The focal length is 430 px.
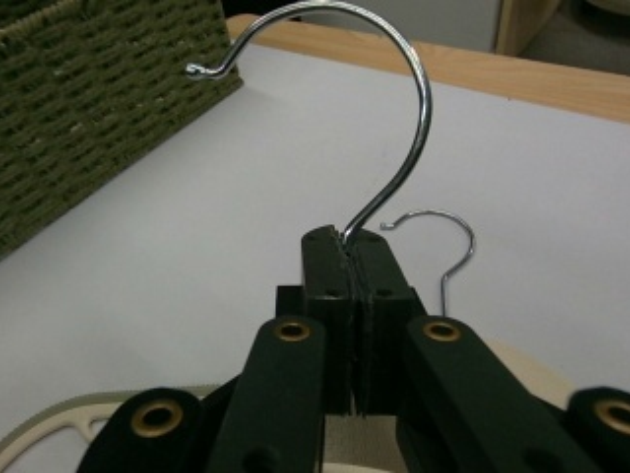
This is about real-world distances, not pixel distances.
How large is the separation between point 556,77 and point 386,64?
0.484ft

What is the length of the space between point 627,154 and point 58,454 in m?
0.351

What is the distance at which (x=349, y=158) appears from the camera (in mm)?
304

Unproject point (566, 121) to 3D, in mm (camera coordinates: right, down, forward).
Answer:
(170, -78, 293)

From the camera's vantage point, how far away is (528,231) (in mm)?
237

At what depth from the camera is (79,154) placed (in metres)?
0.303

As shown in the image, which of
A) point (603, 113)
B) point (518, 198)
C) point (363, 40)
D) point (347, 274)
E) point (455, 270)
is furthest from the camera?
point (363, 40)

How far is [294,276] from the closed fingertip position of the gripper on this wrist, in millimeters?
131

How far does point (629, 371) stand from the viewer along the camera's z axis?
182mm

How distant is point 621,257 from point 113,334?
0.270 metres

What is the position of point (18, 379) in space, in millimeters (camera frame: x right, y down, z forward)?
(-160, 77, 224)

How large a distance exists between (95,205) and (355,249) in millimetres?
265

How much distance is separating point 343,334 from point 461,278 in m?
0.157

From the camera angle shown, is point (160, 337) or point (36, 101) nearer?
point (160, 337)

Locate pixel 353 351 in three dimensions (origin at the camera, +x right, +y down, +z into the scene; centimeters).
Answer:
(0.8, 2.3, 8.7)

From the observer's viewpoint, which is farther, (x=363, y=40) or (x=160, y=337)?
(x=363, y=40)

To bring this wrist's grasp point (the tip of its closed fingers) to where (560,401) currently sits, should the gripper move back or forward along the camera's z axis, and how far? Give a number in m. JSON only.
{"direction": "forward", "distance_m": 0.062}

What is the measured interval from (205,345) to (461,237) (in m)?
0.151

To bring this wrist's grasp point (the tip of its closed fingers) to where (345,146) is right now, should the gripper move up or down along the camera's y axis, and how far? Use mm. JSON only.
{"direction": "up", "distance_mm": 72}

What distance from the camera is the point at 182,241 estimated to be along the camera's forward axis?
27.5cm

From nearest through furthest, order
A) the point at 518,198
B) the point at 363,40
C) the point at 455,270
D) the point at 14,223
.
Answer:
the point at 455,270 < the point at 518,198 < the point at 14,223 < the point at 363,40

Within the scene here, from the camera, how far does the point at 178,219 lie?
0.288 m

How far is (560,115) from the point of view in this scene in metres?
0.298

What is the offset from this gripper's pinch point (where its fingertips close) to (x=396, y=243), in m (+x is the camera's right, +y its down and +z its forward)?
(0.041, -0.002, 0.134)

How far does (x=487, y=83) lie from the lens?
372 mm

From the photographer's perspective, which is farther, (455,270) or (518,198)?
(518,198)

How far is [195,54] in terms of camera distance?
345 mm
